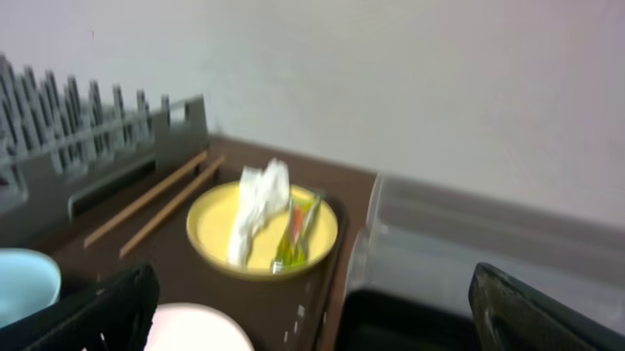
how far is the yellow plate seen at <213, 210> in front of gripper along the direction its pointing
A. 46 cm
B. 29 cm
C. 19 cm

B

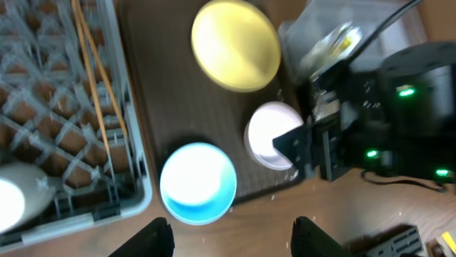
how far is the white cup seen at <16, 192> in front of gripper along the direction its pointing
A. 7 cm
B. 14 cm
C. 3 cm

B

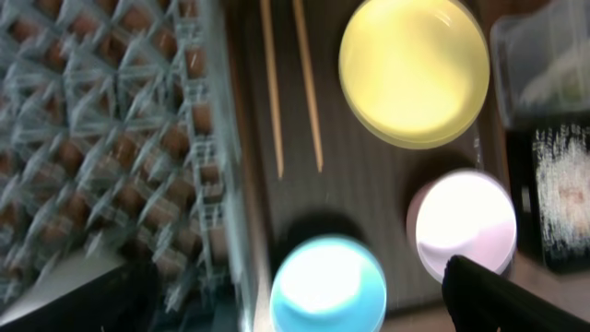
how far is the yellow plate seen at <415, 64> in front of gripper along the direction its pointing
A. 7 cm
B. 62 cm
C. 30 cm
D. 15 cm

C

